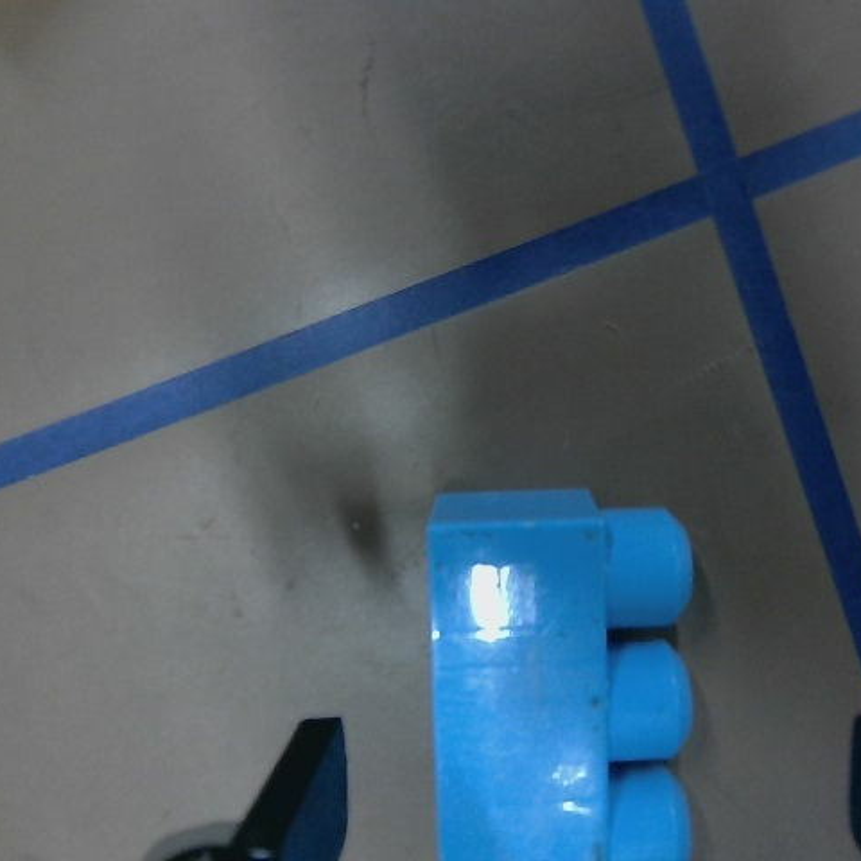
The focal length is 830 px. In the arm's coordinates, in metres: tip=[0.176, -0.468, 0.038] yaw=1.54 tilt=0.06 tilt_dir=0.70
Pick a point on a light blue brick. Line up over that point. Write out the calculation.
Light blue brick: at (519, 700)
Where the gripper would land: (595, 696)
Offset right in the picture: about -0.016 m
Offset up in the picture: about 0.001 m
Picture right, in the arm's axes = (cos(yaw), sin(yaw)) = (cos(1.54), sin(1.54)) = (0.031, 1.000)
Picture up, in the arm's axes = (-sin(yaw), cos(yaw)) = (-1.000, 0.031)
Move = offset right * picture right + offset up * picture up = -0.016 * (0.031, 1.000) + 0.001 * (-1.000, 0.031) = (-0.001, -0.016) m
Goal = tip + move = (0.176, -0.468) + (-0.001, -0.016) = (0.175, -0.484) m
Length of the move = sqrt((-0.001)^2 + (-0.016)^2) = 0.016 m
Lined up before the move (within 0.02 m)? 0.016 < 0.02, so yes
